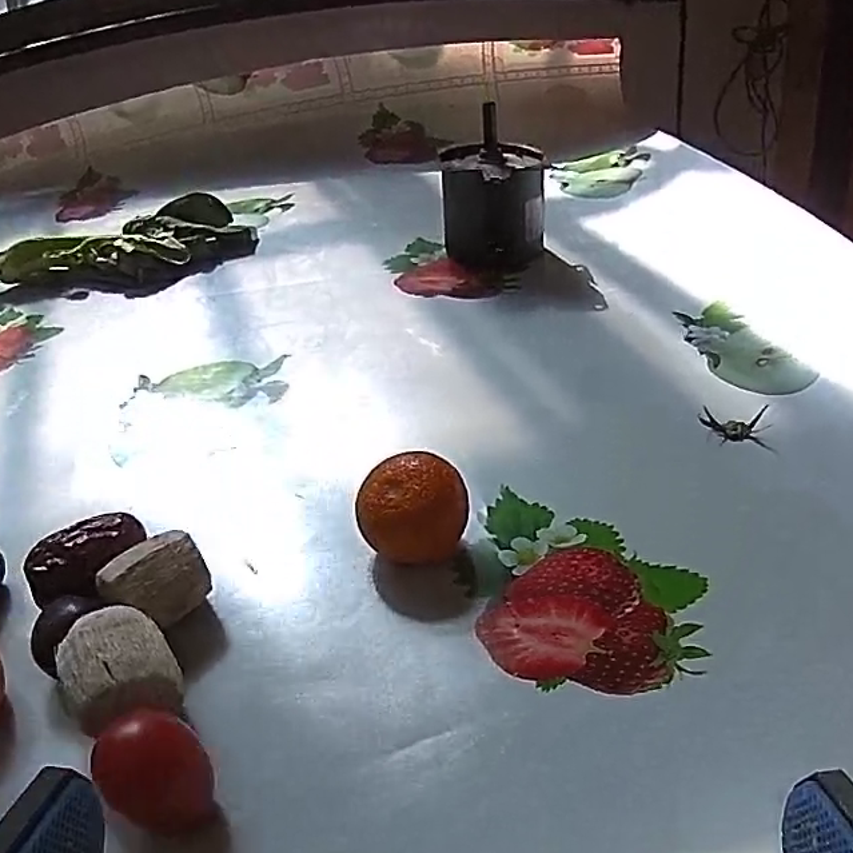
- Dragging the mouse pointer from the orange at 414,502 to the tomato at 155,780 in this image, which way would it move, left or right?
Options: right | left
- left
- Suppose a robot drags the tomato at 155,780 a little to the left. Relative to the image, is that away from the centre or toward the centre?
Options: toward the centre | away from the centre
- away from the centre
